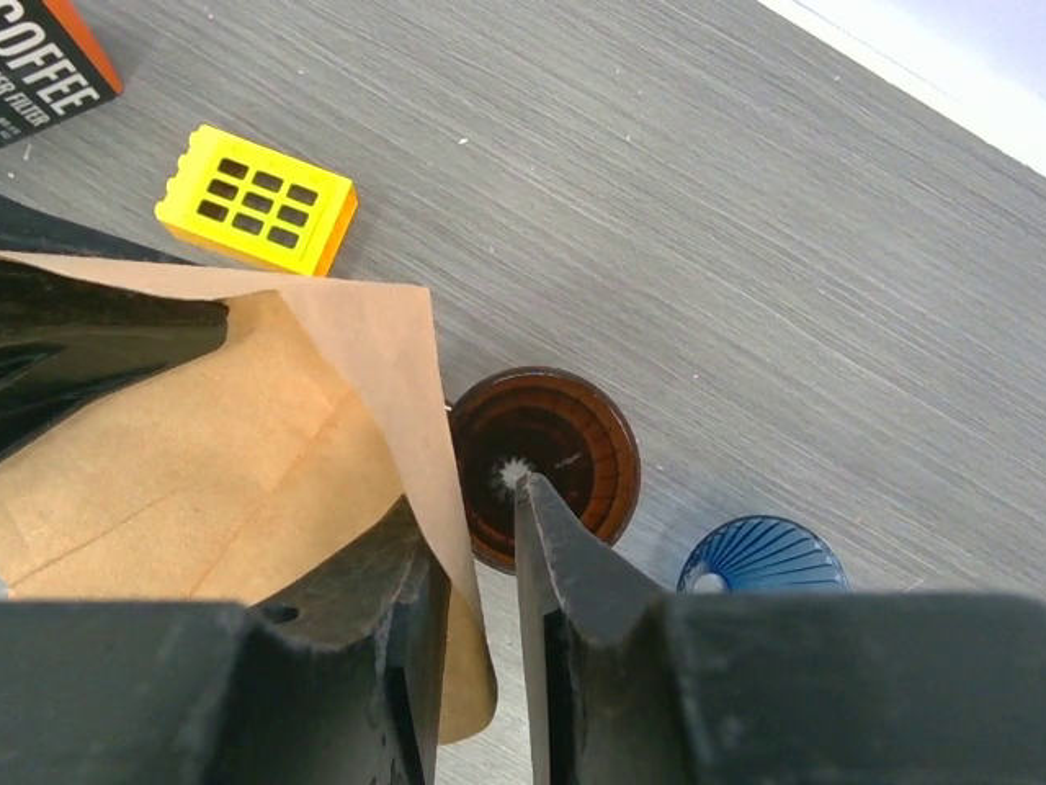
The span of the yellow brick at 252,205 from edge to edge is 67 millimetres.
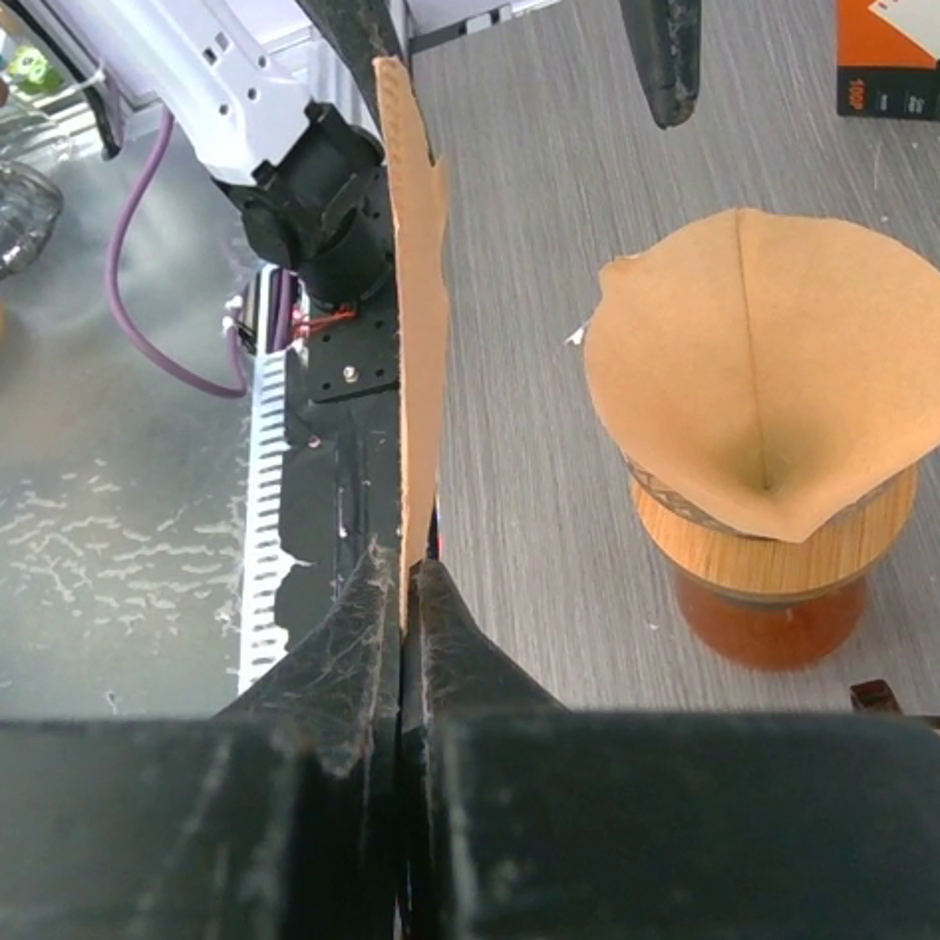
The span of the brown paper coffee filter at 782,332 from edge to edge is 102 millimetres.
